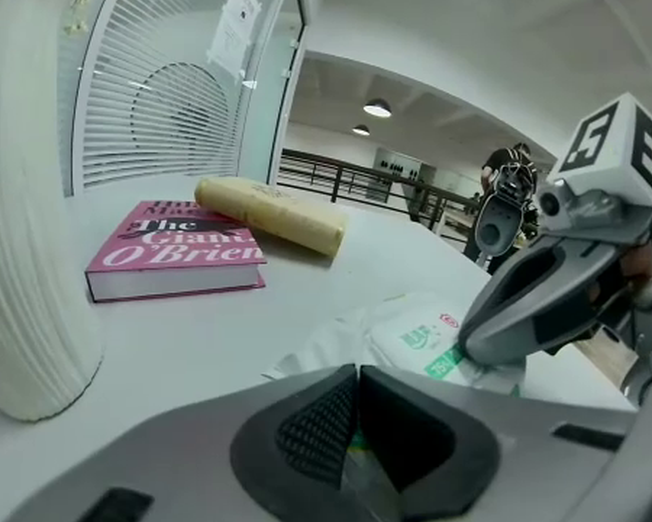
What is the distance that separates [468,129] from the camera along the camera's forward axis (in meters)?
3.084

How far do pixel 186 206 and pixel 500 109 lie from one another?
11.222 ft

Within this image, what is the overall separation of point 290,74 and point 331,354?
102.93 inches

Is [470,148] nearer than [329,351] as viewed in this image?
No

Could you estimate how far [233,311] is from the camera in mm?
184

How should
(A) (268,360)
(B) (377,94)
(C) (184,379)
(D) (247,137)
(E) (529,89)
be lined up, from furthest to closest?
(B) (377,94) → (E) (529,89) → (D) (247,137) → (A) (268,360) → (C) (184,379)

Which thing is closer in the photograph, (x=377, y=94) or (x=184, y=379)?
(x=184, y=379)

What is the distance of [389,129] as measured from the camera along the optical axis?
342.8 centimetres

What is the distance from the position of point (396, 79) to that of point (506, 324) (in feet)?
9.865

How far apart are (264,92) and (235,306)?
1.892 m

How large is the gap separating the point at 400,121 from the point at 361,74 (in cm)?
104.7

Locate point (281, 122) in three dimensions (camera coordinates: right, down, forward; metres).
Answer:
(-0.484, -1.412, 2.034)

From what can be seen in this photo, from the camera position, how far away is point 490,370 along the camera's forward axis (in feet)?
0.323

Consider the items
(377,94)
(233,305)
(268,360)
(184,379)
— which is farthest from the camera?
(377,94)

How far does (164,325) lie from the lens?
150 mm

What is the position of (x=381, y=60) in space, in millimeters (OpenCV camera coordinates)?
(543, -2230, 1855)

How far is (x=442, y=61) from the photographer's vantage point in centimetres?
177.7

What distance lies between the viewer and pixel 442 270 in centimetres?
37.5

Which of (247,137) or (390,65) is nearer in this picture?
(247,137)

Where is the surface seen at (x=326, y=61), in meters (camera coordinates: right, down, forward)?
(-0.064, -2.299, 2.018)

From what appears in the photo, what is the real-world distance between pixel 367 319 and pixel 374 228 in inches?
17.66

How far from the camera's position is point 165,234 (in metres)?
0.220

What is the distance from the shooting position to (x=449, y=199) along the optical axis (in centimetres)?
254.1
